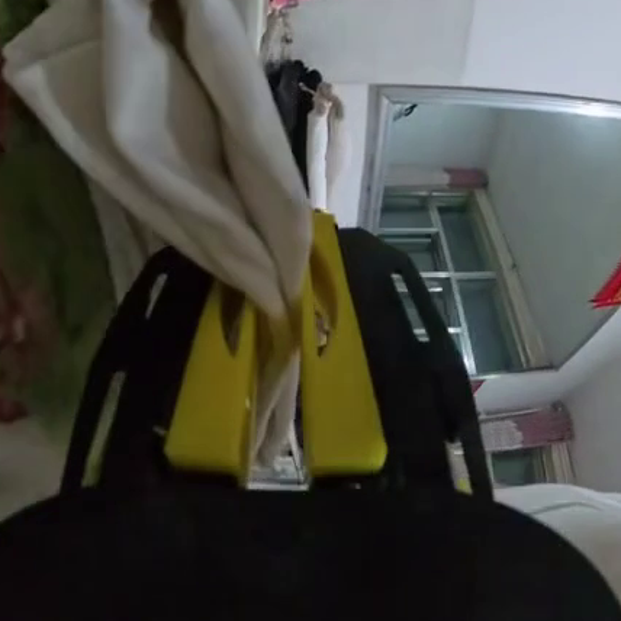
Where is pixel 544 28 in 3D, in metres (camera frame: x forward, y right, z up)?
(0.903, 0.719, 0.787)

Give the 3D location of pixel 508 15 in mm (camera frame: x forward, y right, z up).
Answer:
(886, 589, 804)

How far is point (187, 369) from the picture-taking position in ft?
0.259

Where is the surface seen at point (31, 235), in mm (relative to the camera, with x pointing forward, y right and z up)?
(136, -109, 24)

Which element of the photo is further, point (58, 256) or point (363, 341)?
point (58, 256)

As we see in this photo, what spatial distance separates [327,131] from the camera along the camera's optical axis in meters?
0.870

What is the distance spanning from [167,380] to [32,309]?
0.103 meters

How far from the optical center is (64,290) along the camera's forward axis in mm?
162

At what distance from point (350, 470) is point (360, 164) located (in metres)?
1.412

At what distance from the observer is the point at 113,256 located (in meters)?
0.203

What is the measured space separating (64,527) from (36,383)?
0.373ft

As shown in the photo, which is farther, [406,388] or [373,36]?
[373,36]

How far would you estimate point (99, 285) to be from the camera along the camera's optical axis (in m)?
0.195

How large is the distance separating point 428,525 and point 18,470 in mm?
144

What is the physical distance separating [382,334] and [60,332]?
0.144 m

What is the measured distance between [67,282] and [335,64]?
3.784 ft

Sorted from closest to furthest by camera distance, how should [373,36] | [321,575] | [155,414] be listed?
[321,575] → [155,414] → [373,36]

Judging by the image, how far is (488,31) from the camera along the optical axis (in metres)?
0.935

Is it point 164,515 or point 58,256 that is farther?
point 58,256

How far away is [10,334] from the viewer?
0.126 metres

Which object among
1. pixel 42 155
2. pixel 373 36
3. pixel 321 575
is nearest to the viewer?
pixel 321 575

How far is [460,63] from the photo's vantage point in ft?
3.386

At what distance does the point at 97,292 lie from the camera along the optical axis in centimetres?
19.5
